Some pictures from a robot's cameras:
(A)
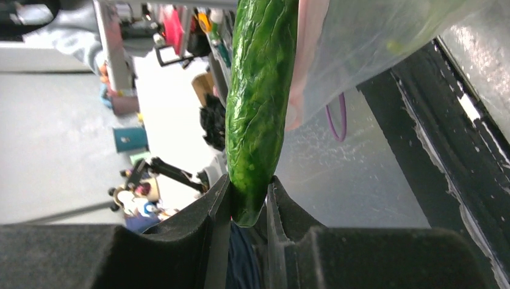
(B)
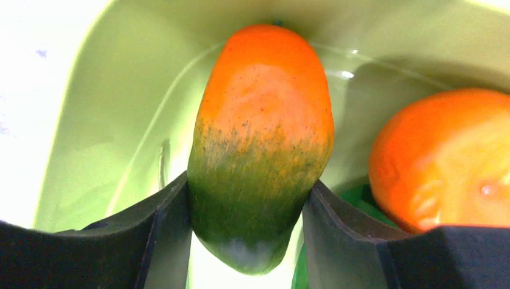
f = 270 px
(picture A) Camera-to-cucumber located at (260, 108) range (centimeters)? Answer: 11.8 centimeters.
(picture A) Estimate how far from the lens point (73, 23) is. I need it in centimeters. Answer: Looks like 115.5 centimeters.
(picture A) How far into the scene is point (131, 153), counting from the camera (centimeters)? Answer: That's 263.1 centimeters.
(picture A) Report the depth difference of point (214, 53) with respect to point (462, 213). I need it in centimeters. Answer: Around 67.1 centimeters deeper.
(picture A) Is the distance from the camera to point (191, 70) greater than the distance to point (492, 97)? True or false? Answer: true
